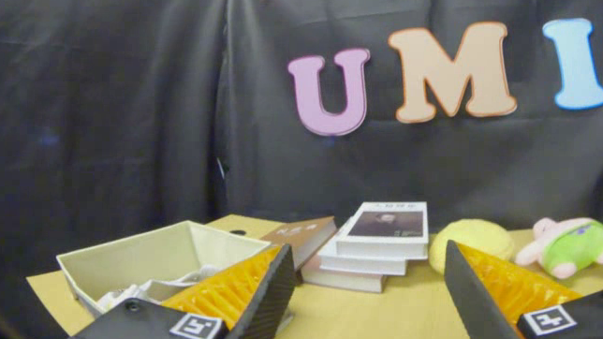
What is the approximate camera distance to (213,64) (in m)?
1.26

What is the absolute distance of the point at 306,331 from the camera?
43.8 cm

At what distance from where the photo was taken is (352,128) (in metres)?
1.07

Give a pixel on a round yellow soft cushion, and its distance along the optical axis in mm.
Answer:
(481, 237), 501 mm

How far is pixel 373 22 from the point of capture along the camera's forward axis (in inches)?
38.05

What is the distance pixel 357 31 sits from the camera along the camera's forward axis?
1.00 metres

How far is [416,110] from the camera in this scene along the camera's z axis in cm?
93.6

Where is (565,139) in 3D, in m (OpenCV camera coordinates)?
(0.785, -0.080, 0.673)

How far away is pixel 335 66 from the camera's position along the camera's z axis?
3.511ft

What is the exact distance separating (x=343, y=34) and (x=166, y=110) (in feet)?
2.55

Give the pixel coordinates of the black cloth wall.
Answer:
(74, 62)

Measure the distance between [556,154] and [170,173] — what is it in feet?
4.55

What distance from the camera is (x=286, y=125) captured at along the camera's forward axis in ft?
3.93

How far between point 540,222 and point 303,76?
0.99 metres

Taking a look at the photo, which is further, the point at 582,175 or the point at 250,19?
the point at 250,19

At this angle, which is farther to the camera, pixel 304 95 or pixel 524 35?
pixel 304 95

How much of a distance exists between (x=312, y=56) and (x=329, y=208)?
67.1 centimetres

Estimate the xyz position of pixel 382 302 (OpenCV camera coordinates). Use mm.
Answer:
(132, 284, 504)

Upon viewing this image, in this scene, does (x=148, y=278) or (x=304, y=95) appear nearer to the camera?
(x=148, y=278)
